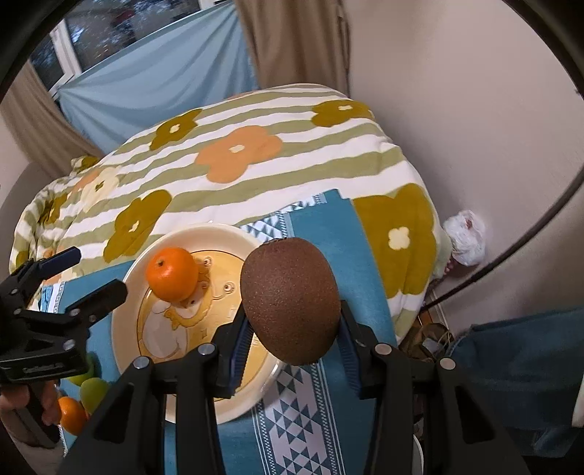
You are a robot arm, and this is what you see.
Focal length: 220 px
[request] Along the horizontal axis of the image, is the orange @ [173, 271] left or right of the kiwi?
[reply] Left.
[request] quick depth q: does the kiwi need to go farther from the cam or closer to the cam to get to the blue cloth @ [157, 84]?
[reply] Farther.
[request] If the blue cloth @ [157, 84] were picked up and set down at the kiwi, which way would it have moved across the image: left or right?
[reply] Right.
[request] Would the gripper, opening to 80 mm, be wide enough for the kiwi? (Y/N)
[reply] Y.
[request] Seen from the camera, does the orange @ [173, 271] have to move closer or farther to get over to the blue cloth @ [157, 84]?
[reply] Farther.
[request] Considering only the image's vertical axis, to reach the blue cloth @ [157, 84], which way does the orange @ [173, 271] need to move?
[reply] Up.
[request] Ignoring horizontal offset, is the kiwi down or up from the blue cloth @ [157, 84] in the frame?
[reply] Down.
